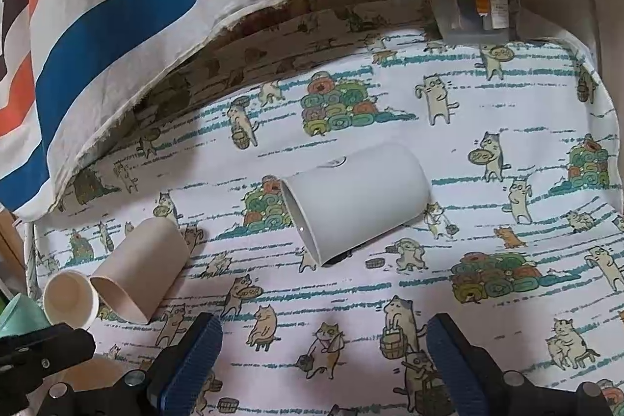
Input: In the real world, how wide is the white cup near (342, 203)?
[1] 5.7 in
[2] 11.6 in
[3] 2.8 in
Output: 3
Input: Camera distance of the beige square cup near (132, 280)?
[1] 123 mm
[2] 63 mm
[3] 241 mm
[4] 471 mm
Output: 3
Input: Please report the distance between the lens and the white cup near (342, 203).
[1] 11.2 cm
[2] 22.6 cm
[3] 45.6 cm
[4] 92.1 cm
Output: 2
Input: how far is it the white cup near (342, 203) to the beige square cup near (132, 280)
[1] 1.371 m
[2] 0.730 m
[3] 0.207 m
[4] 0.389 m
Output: 3
